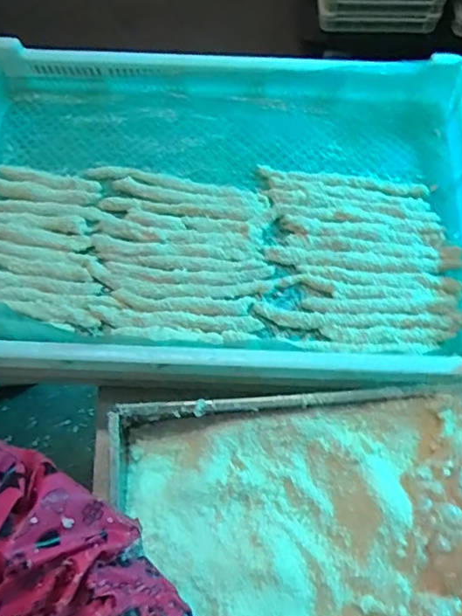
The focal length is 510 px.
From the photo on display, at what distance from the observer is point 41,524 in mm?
301

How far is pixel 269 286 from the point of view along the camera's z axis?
1.772ft

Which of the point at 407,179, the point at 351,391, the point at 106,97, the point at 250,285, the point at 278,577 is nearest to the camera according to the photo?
the point at 278,577

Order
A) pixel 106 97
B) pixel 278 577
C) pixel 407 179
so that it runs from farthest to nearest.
pixel 106 97
pixel 407 179
pixel 278 577

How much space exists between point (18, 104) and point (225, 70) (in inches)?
10.35

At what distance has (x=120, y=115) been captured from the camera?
0.650m

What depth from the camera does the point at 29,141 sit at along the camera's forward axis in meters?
0.647

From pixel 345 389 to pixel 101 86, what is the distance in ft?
1.586

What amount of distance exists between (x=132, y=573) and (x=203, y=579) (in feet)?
0.510

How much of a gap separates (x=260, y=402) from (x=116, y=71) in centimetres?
45.3

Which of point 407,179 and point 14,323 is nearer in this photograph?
point 14,323

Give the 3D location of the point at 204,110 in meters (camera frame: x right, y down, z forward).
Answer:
(-0.031, -0.247, 0.657)

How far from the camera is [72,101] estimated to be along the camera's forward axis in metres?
0.671

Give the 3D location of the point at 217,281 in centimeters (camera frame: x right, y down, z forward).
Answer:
(-1.3, -2.7, 53.8)

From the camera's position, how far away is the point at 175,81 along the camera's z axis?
66.1 centimetres

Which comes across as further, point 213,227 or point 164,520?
point 213,227

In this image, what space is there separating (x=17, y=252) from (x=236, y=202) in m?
0.243

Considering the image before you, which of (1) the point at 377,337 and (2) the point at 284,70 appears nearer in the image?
(1) the point at 377,337

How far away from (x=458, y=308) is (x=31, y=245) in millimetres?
455

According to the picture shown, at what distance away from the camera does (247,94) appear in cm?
66.2

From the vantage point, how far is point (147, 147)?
63.4 centimetres

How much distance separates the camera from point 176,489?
0.471 m

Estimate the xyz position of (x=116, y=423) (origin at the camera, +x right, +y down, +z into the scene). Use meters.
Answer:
(-0.105, 0.108, 0.480)
